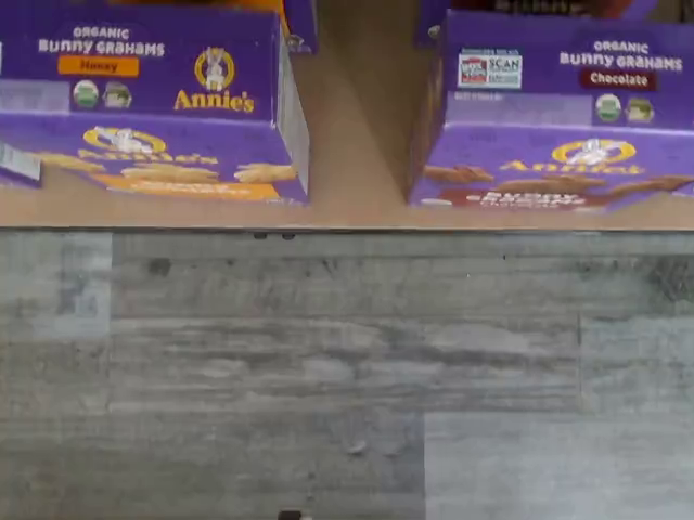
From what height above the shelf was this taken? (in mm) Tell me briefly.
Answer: It's 455 mm up.
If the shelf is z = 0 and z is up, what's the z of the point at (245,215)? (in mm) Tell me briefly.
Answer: Its height is 0 mm.
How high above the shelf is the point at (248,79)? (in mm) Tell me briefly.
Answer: Its height is 200 mm.
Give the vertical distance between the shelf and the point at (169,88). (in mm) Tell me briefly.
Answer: Its height is 200 mm.
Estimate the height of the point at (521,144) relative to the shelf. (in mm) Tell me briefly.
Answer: It's 178 mm up.
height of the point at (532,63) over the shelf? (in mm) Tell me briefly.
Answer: It's 203 mm up.
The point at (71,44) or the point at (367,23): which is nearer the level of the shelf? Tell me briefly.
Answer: The point at (367,23) is lower.
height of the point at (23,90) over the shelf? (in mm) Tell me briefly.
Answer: Its height is 200 mm.
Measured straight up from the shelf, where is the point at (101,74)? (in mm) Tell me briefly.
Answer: Its height is 200 mm.
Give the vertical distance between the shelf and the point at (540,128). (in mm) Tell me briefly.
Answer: It's 199 mm up.
